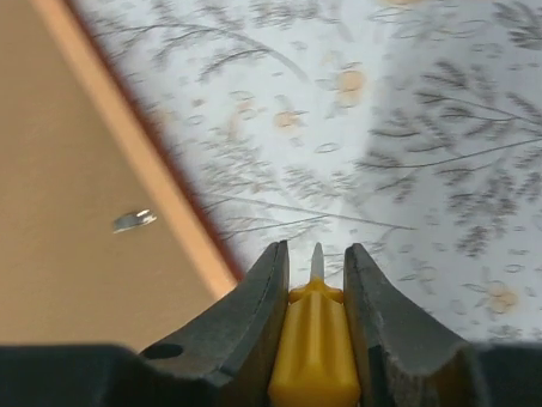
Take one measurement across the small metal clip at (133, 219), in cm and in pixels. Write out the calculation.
Real size ≈ 2.5 cm
Opposite edges: (113, 225), (152, 214)
Apparent size = √((152 - 113)² + (225 - 214)²) = 41 px
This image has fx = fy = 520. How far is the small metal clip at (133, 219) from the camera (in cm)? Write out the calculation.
Distance = focal length × real size / apparent size = 520 × 2.5 / 41 = 31.7 cm
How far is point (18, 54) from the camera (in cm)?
31.2
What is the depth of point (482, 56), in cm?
27.2
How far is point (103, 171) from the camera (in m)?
0.31
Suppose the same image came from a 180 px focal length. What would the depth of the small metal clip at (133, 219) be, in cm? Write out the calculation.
Distance = focal length × real size / apparent size = 180 × 2.5 / 41 = 11.0 cm
